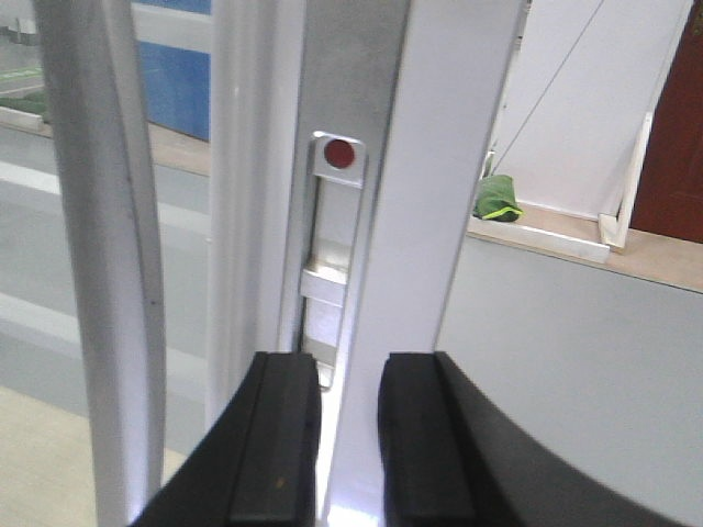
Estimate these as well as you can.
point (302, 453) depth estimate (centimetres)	8.2
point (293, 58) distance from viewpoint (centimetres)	23.1
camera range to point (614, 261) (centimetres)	240.1
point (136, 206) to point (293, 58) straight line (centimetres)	10.7
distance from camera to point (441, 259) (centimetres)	22.8
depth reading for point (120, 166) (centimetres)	25.9
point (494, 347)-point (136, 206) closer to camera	point (136, 206)
